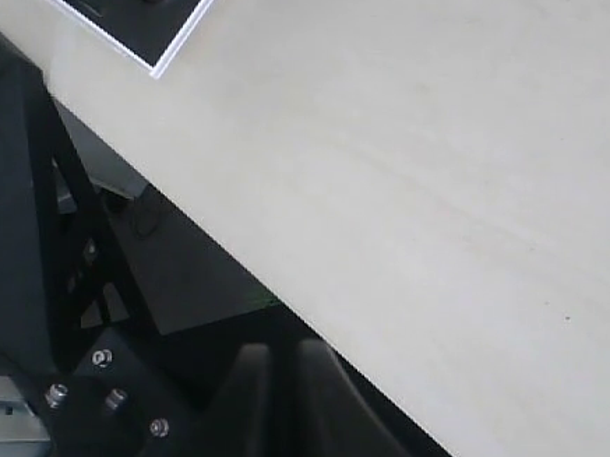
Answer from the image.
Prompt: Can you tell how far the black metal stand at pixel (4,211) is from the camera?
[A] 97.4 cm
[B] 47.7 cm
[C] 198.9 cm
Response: B

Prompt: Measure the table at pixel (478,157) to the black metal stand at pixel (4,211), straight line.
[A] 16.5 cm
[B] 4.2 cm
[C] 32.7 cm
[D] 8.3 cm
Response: C

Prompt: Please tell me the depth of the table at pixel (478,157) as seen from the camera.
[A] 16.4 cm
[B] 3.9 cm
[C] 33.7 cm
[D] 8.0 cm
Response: C

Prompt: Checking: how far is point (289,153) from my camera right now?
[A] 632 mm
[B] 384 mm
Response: B

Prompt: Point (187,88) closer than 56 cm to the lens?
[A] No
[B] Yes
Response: B

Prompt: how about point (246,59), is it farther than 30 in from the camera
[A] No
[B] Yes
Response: A

